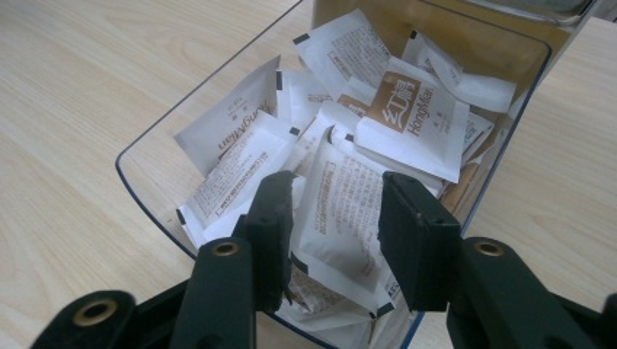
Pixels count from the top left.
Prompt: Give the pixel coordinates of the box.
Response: (146, 181)

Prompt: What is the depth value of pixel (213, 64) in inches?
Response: 10.3

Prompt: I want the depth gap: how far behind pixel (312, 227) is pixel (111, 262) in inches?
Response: 1.7

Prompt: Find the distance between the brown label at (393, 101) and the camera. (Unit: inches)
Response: 6.1

